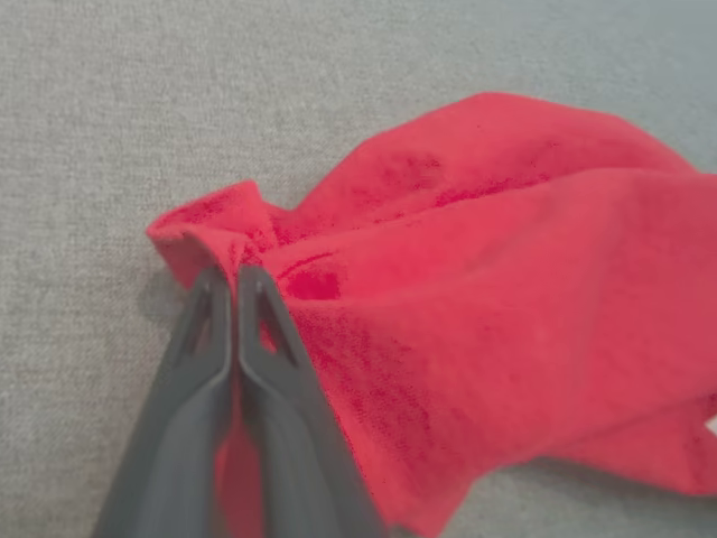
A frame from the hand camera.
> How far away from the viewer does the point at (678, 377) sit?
0.145 m
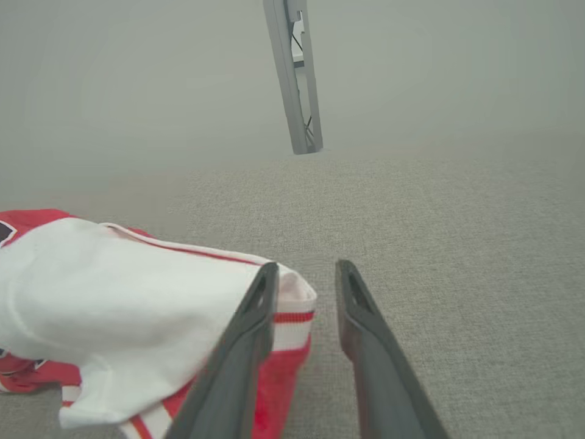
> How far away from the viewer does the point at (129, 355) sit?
0.112 m
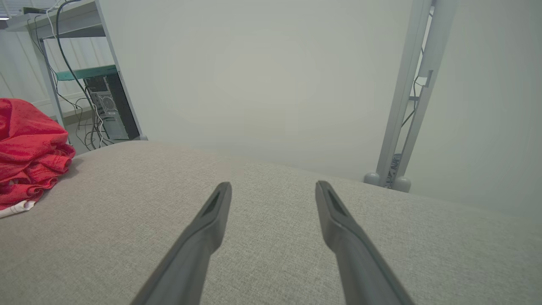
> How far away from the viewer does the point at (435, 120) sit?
0.461 m
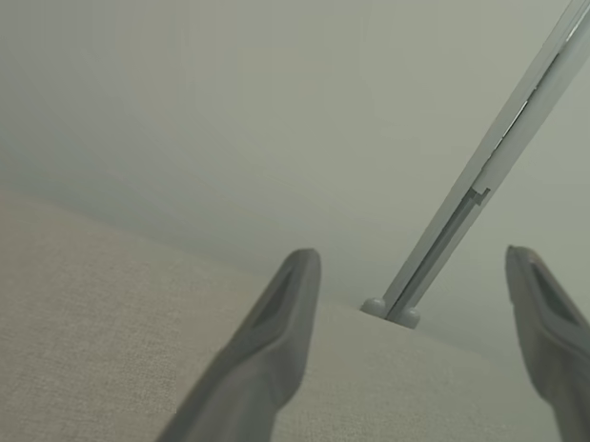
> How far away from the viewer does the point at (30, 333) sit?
0.312 m
